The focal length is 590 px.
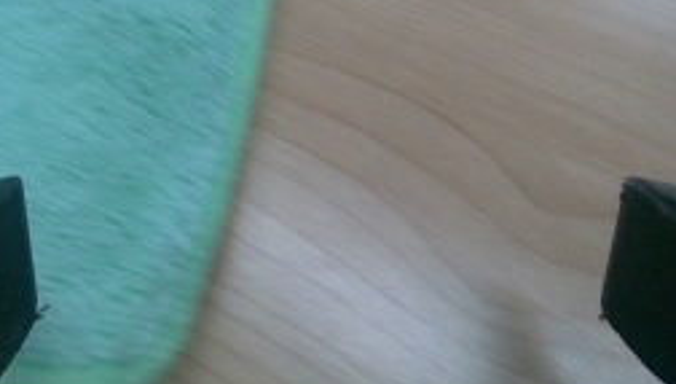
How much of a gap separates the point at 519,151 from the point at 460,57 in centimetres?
2.9

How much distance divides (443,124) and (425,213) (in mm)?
23

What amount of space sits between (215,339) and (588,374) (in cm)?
7.1

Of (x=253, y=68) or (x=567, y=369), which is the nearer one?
(x=567, y=369)

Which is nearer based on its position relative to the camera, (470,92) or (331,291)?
(331,291)

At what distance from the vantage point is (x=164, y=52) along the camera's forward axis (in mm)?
145

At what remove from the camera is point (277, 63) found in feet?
0.477

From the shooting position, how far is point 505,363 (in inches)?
4.65

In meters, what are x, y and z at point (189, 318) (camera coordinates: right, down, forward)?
(-0.030, 0.026, 0.117)

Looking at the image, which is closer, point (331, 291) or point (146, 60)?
point (331, 291)

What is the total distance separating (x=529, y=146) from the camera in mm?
139

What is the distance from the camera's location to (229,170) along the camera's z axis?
132 millimetres

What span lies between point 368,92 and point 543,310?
61 mm

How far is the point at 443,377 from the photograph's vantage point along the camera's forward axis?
11.6 centimetres

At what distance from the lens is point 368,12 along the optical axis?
15.4cm

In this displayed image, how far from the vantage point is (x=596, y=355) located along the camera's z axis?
120mm

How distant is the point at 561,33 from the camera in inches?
6.06

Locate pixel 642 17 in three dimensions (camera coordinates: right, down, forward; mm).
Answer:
(77, -45, 157)

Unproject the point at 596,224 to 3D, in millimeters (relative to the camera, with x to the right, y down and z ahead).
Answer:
(54, 7, 132)

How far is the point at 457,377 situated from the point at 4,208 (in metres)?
0.086
